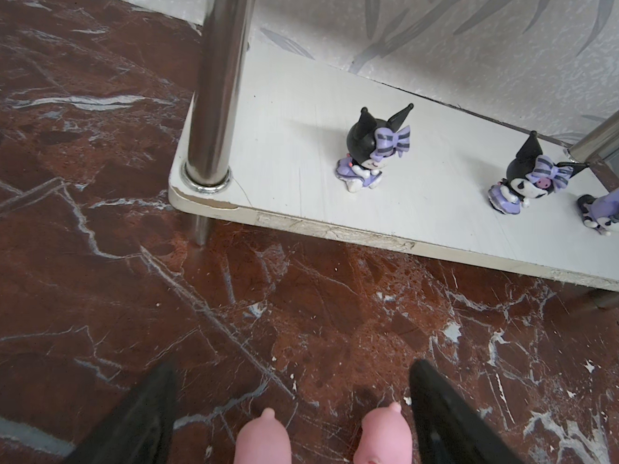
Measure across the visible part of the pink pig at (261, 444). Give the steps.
Actual span ≈ 2.8 cm
Endpoints: (236, 444), (289, 444)
Span in the image = 289 − 236 = 53 px
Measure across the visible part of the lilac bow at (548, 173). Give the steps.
Actual span ≈ 2.7 cm
Endpoints: (534, 167), (568, 181)
Span in the image = √((568 − 534)² + (181 − 167)²) = 37 px
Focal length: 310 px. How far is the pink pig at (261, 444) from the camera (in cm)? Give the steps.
Depth = focal length × actual span ÷ span in the image = 310 × 2.8 ÷ 53 = 16.4 cm
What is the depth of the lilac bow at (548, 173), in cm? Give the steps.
Depth = focal length × actual span ÷ span in the image = 310 × 2.7 ÷ 37 = 22.6 cm
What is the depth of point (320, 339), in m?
0.228
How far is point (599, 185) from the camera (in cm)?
39.5
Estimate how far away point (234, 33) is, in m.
0.122
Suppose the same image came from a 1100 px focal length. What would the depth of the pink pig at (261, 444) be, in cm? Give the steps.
Depth = focal length × actual span ÷ span in the image = 1100 × 2.8 ÷ 53 = 58.1 cm
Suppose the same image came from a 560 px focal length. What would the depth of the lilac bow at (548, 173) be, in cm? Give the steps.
Depth = focal length × actual span ÷ span in the image = 560 × 2.7 ÷ 37 = 40.9 cm
